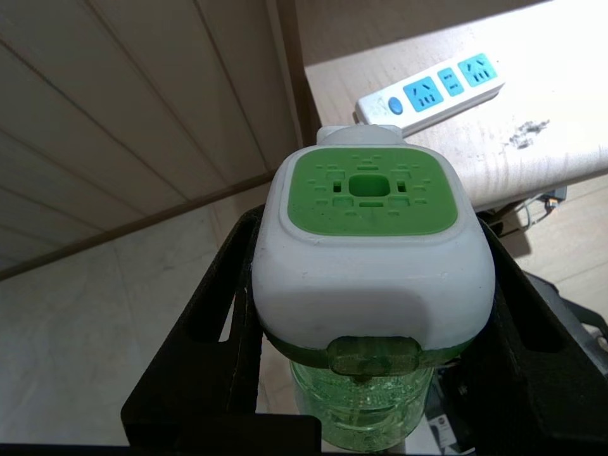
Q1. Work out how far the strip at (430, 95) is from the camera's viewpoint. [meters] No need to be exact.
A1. 0.44 m

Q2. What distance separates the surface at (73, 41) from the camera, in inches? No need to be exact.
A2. 23 in

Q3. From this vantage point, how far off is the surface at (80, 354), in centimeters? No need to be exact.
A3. 120 cm

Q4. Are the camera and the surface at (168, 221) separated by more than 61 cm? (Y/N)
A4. Y

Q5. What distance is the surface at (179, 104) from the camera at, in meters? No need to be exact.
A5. 0.76 m

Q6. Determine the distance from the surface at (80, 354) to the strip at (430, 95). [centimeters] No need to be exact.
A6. 121 cm

